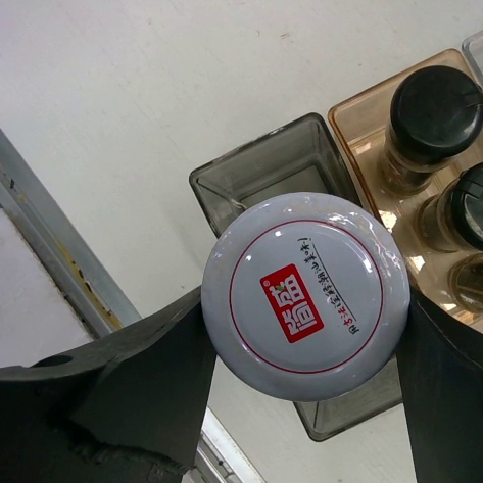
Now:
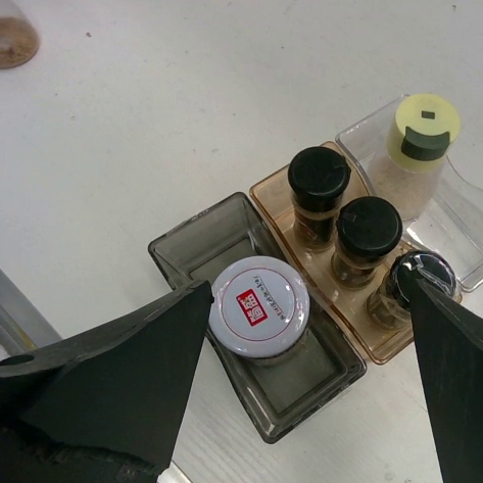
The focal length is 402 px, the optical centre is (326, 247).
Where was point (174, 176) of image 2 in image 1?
[230, 66]
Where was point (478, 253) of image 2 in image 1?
out of view
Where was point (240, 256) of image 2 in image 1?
[302, 188]
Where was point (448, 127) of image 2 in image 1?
out of view
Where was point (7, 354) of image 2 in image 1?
[40, 264]
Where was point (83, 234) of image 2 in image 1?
[118, 132]
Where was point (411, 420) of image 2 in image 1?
hidden
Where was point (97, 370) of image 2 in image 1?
on the gripper
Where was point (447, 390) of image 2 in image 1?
on the gripper
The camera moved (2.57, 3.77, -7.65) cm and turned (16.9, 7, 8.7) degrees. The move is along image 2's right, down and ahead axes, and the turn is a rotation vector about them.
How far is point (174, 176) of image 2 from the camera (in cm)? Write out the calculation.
Same point in image 1: (230, 66)
Lens distortion: small
Corrected for the turn = (230, 66) rotated by (-16.9, -7, -8.7) degrees = (169, 210)
Parallax in y = 210 − 176 = 34 px
Pixels from centre = 210 − 247 = -37 px
Depth = (focal length × move down − pixels from centre × move ahead) / parallax = (402 × 3.77 − (-37) × (-7.65)) / 34 = (1515.54 − 283.05) / 34 = 1232.49 / 34 = 36.2 cm
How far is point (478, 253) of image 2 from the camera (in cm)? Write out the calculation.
Same point in image 1: out of view, so can't triangulate
Depth ≈ 36.5 cm
